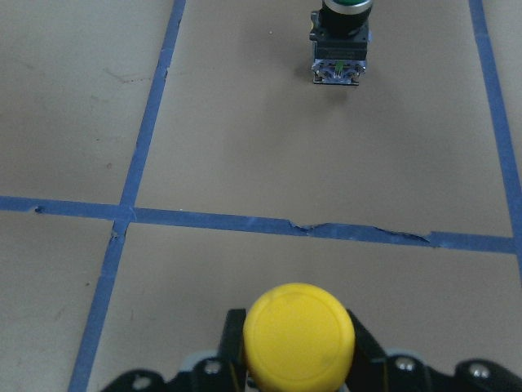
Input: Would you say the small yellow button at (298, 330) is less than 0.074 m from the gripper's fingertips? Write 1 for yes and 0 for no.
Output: 1
